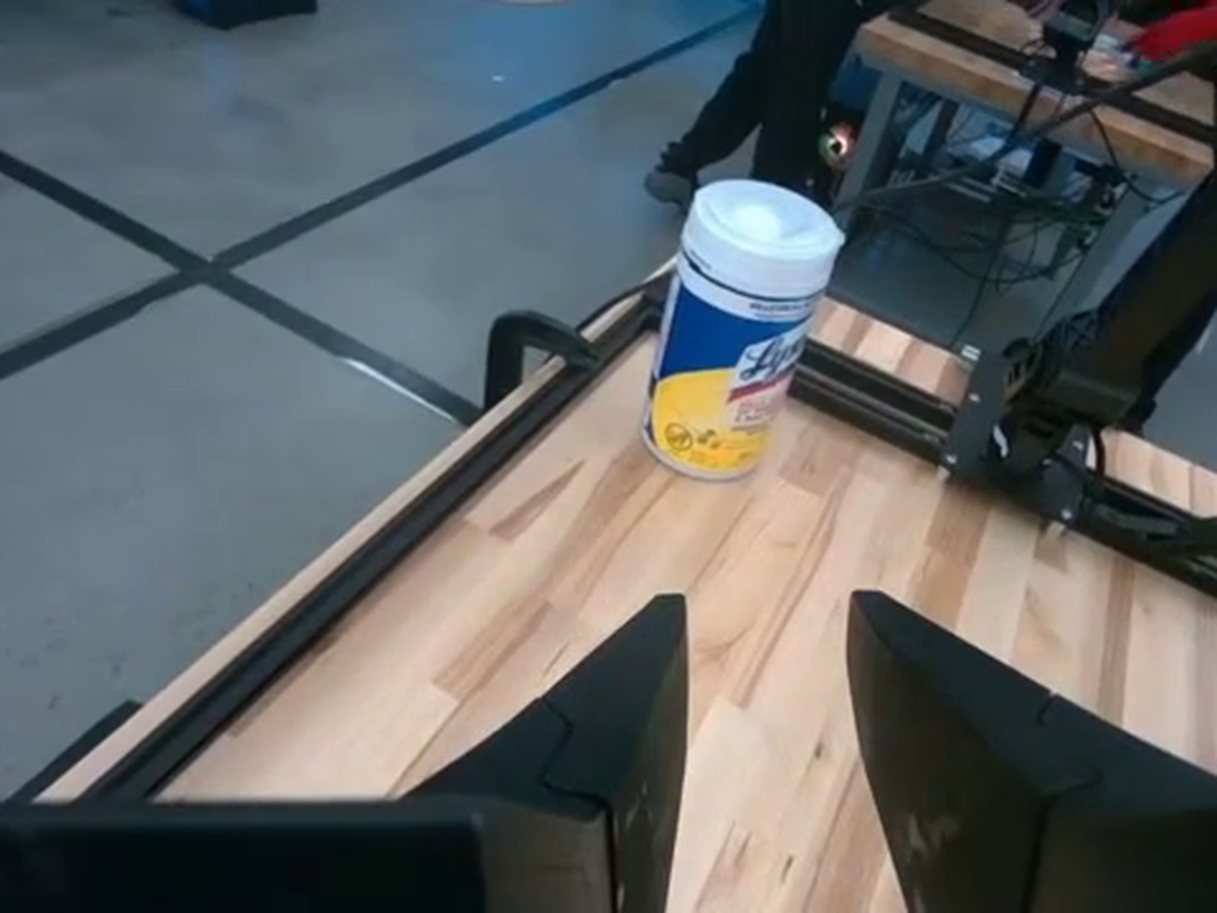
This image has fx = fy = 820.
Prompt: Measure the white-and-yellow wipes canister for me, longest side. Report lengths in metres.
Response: Around 0.232 m

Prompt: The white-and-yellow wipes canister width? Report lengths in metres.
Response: Around 0.103 m

